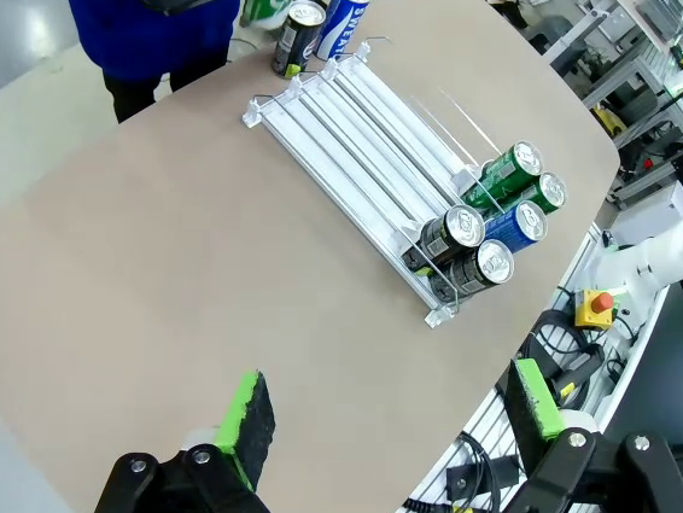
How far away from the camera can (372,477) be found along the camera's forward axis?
1.569 ft

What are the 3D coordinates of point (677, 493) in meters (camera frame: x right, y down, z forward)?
(0.073, 0.052, 0.065)

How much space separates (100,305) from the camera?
0.44m

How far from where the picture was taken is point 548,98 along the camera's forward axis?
32.66 inches

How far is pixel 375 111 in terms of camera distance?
0.64 metres

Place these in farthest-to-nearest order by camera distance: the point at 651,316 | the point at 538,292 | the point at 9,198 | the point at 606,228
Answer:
1. the point at 606,228
2. the point at 9,198
3. the point at 651,316
4. the point at 538,292

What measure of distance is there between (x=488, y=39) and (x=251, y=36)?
1.25 meters

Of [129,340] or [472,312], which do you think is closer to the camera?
[129,340]

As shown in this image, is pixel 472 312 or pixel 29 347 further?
pixel 472 312

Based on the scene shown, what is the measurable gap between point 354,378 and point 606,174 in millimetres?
724

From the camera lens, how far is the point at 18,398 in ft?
1.22

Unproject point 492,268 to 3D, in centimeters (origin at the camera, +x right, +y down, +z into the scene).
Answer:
(17.0, 1.4, 47.1)

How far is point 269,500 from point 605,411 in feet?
2.32

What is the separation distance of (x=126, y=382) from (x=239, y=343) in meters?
0.14

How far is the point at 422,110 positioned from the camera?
679 millimetres

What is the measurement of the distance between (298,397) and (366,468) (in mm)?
120

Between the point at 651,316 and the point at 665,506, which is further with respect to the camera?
the point at 651,316

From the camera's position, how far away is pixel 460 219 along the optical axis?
1.561 ft

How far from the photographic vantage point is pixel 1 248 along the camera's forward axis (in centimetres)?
40.9

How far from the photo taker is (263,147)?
1.841ft

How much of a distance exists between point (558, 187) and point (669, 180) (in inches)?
85.82

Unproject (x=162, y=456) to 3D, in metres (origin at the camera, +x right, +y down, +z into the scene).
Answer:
(-0.194, 0.215, 0.411)

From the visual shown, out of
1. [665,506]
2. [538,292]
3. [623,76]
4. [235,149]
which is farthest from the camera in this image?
[623,76]
